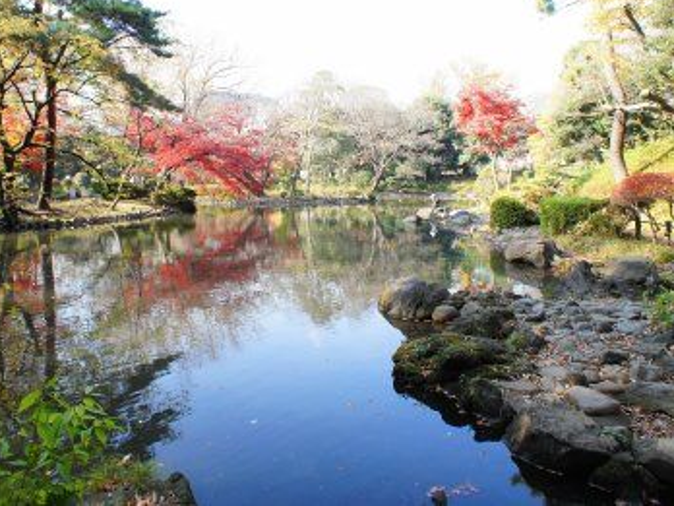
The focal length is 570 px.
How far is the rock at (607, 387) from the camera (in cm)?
508.6
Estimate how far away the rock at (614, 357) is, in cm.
582.6
